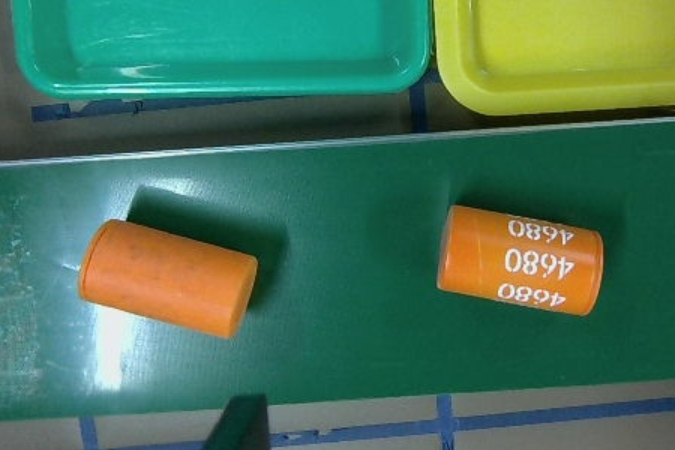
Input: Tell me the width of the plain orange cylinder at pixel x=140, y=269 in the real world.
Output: About 4.6 centimetres across.
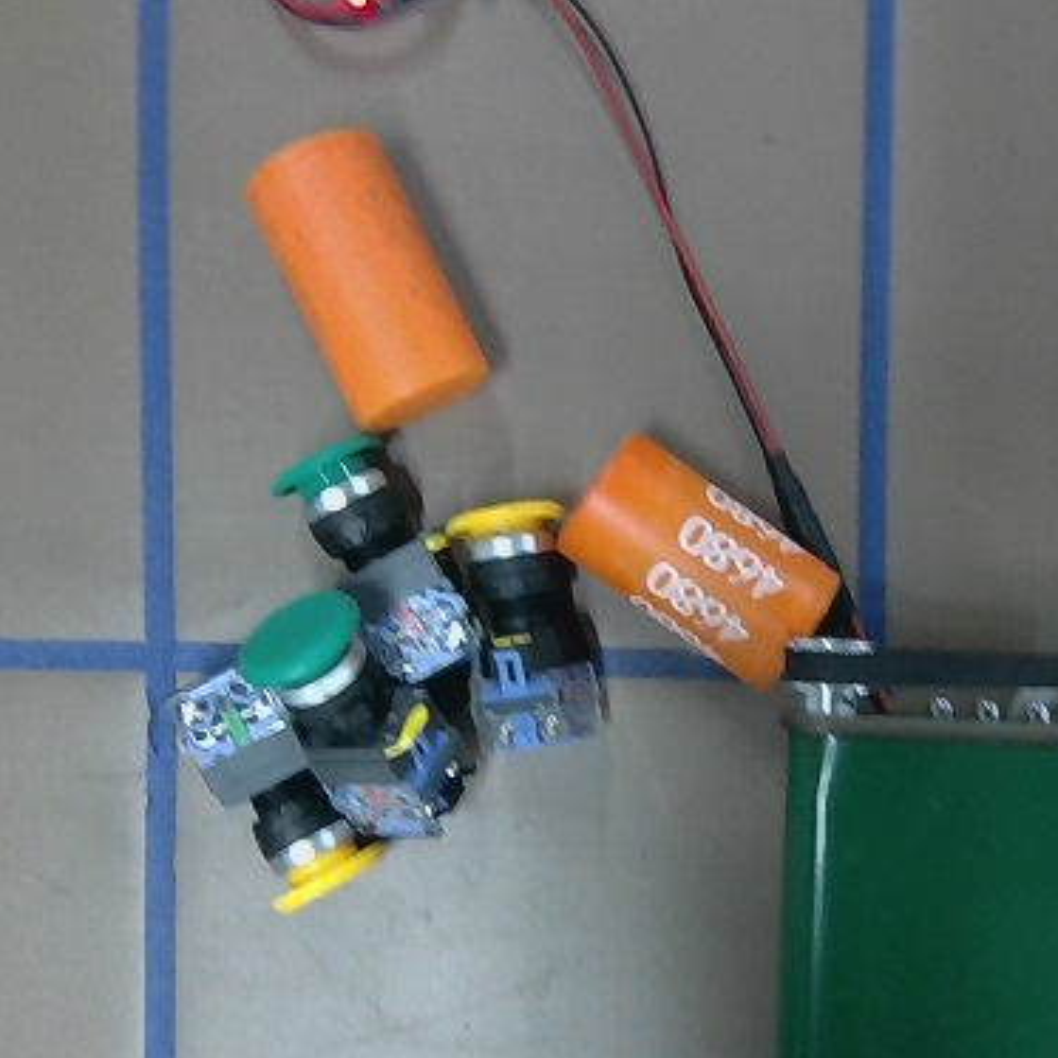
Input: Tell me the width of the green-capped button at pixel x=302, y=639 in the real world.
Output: About 3.7 centimetres across.
